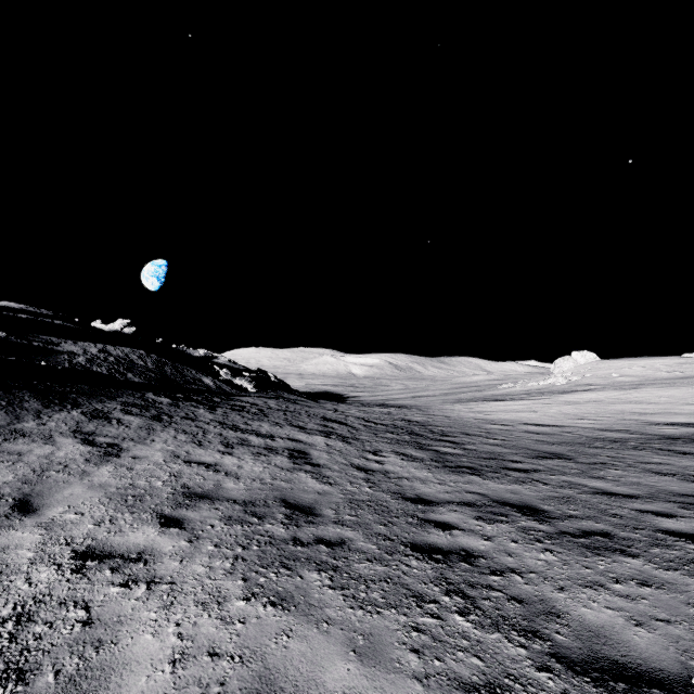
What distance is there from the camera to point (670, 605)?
3.57 m

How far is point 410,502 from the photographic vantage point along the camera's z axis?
6.66 metres

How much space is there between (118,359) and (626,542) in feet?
89.4

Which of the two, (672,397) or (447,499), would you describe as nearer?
(447,499)

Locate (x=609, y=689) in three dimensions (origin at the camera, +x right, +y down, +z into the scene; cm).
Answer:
(197, 256, 260)

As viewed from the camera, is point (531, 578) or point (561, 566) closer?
point (531, 578)

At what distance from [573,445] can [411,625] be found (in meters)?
12.2

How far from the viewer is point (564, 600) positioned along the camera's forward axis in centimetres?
366

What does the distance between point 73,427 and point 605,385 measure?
3832 centimetres

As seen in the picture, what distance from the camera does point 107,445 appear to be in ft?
29.0

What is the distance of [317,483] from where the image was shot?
743 cm

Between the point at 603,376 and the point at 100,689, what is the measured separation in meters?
42.4

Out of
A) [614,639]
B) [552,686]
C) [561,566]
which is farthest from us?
[561,566]

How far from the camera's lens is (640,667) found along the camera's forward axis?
110 inches

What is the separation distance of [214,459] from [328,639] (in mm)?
6393

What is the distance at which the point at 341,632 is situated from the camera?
299cm

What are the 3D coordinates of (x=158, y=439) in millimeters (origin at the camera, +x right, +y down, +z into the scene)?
(-5350, 2636, 9867)

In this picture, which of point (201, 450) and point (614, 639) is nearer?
point (614, 639)

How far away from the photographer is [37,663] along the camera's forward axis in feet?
8.64

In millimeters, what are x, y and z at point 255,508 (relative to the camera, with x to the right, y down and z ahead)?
(-1531, 2690, 5797)

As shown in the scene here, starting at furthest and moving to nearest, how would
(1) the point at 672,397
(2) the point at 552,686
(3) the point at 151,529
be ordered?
(1) the point at 672,397, (3) the point at 151,529, (2) the point at 552,686

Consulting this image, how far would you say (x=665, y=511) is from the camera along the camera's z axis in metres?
6.35

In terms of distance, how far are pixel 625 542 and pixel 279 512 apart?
5.18 metres
